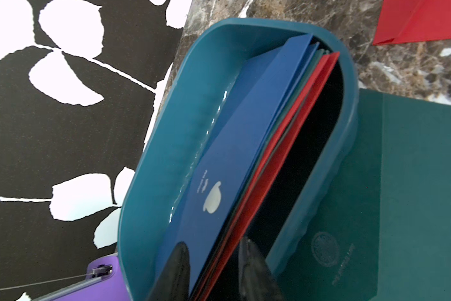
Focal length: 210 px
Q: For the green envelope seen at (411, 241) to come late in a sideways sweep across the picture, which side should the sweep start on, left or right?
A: left
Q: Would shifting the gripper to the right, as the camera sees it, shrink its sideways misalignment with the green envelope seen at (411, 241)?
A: yes
